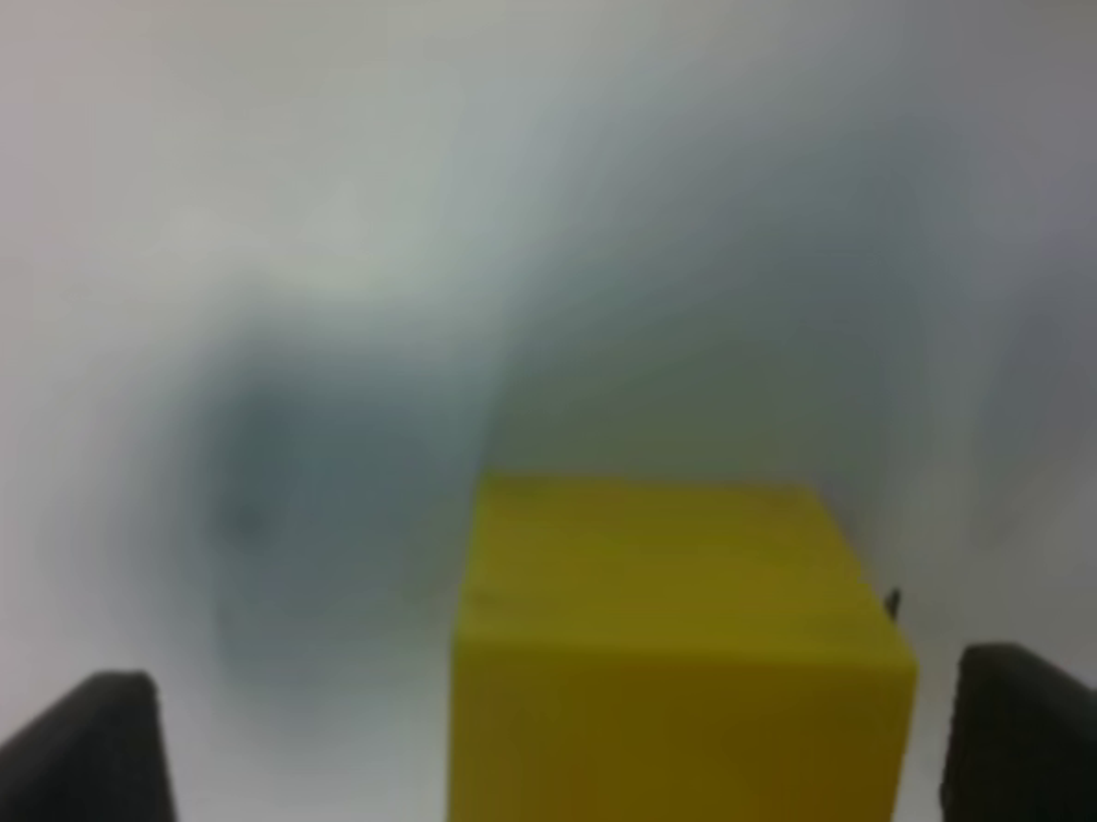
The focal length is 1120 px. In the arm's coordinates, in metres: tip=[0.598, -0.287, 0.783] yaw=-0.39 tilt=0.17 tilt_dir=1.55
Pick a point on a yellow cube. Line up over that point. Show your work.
Yellow cube: pixel (684, 676)
Where the gripper would land: (533, 710)
Offset right in the image: about 0.013 m
Offset up in the image: about 0.013 m
Image right, in the arm's axes = (cos(yaw), sin(yaw)) = (cos(-0.39), sin(-0.39)) = (0.925, -0.380)
Image up, in the arm's axes = (-sin(yaw), cos(yaw)) = (0.380, 0.925)
Move = offset right * image right + offset up * image up = 0.013 * (0.925, -0.380) + 0.013 * (0.380, 0.925) = (0.017, 0.007) m
Target = tip + move = (0.598, -0.287) + (0.017, 0.007) = (0.615, -0.280) m
Distance to move = sqrt(0.017^2 + 0.007^2) = 0.018 m
Lined up to begin with (within 0.02 m)? 0.018 < 0.02, so yes
